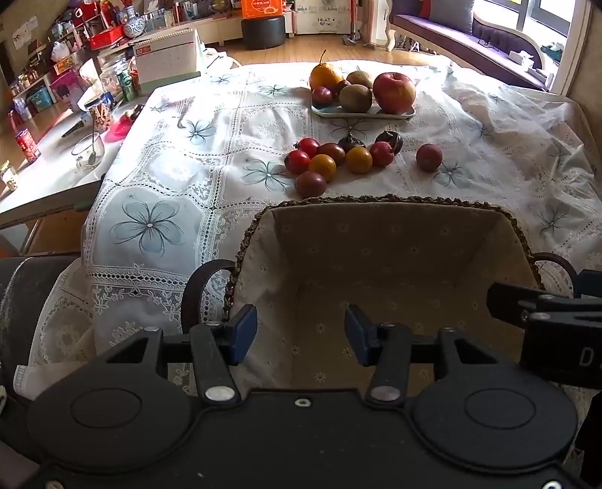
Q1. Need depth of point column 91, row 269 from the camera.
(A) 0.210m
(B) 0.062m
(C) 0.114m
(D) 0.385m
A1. A

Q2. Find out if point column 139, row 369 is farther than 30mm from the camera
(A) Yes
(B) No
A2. A

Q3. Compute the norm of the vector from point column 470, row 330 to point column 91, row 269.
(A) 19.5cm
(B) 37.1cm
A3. B

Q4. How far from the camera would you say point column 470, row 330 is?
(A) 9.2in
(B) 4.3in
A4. A

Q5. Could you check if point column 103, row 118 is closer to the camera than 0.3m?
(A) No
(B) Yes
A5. A

